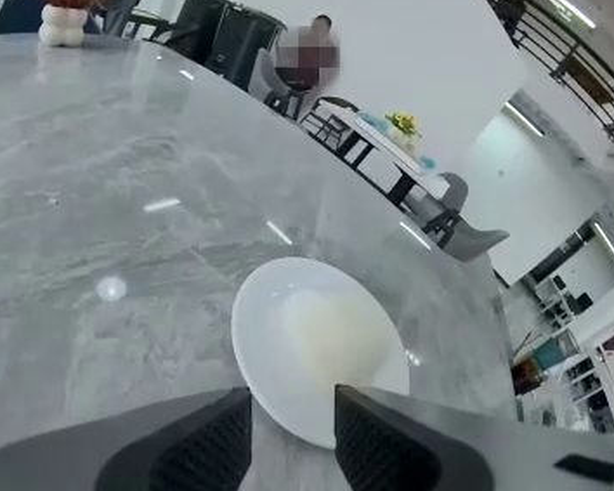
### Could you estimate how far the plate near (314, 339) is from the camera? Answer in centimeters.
Close to 18.7 cm.

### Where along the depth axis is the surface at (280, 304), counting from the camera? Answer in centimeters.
It's about 19.3 cm away.

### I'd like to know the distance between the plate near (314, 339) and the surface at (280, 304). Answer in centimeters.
roughly 3.7 cm

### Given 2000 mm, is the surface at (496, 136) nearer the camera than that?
No.

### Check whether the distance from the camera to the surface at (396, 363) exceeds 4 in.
Yes.

